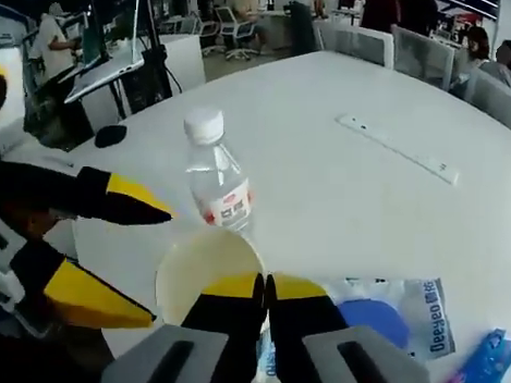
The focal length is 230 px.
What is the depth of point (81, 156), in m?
0.485
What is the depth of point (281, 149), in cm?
44.8
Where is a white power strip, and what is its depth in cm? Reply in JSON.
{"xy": [440, 169], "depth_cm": 38.0}
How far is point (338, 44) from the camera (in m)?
1.018
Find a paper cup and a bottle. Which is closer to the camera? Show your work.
Paper cup: pixel (213, 254), depth ≈ 13.5 cm
Bottle: pixel (222, 196), depth ≈ 21.3 cm
Compare the depths: 13.5 < 21.3
Closer to the camera: paper cup
